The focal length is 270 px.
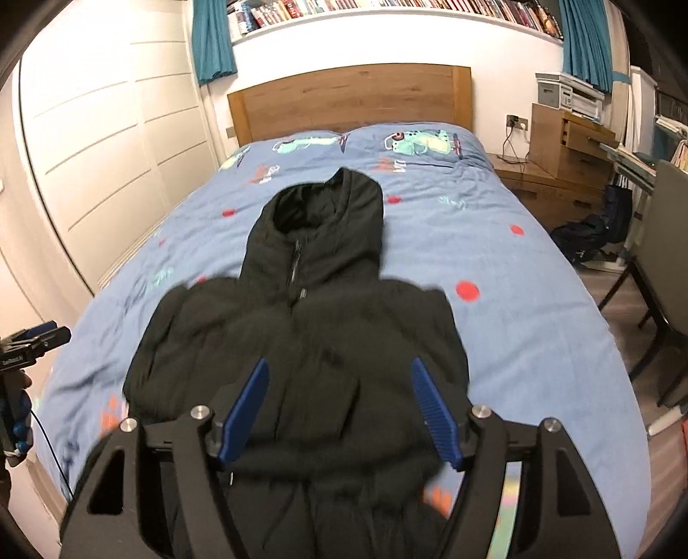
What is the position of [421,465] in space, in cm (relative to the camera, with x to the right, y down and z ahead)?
(7.4, 15.8, 19.1)

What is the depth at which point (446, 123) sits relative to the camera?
1258 millimetres

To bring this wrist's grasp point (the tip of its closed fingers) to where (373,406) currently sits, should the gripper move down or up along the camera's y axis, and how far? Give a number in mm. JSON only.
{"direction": "down", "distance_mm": 71}

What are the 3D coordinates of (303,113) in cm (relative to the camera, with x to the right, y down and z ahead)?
(-22.6, -111.7, 138.6)

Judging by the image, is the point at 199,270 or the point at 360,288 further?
the point at 199,270

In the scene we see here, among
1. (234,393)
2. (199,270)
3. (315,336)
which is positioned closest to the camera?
(234,393)

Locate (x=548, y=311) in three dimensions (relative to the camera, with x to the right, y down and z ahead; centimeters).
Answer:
(36.5, 3.8, 35.3)

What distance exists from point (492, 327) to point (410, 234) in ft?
0.95

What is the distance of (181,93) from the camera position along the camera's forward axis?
1163 millimetres

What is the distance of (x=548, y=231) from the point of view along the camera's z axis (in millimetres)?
1216

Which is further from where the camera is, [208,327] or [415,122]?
[415,122]

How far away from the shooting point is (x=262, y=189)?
91.9cm

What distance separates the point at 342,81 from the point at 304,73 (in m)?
0.25

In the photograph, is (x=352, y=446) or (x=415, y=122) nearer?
(x=352, y=446)

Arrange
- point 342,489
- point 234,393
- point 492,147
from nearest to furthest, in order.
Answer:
point 234,393
point 342,489
point 492,147

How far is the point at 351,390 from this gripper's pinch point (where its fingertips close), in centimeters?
12.6

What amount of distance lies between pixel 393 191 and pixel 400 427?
0.70 metres

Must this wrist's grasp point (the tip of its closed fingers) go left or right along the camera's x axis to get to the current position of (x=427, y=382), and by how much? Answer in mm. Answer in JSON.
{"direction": "right", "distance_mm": 32}

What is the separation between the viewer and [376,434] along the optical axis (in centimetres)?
20.7

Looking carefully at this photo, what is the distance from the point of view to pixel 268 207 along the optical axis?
0.53m

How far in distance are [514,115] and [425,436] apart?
187.1 centimetres

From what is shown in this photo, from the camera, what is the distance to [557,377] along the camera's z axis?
0.27 metres

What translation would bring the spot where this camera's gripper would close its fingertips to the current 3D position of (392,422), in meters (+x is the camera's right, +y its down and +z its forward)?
(0.046, 0.082, 0.082)

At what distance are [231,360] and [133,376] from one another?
0.20 meters

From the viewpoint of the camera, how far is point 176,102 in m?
1.14

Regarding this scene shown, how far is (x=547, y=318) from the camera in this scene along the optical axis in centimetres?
34.5

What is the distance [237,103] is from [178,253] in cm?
136.8
